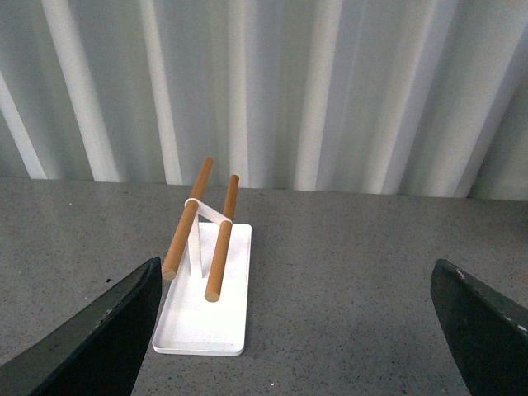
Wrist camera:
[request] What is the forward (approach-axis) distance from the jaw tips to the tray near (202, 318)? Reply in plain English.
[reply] About 0.214m.
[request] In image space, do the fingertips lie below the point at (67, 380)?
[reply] No.
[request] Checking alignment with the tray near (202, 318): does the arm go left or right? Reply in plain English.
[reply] Left!
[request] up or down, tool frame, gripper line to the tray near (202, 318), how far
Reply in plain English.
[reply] Jog 0.272m down.
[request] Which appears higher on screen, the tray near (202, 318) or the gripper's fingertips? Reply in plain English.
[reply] In the picture, the gripper's fingertips appear higher than the tray near (202, 318).
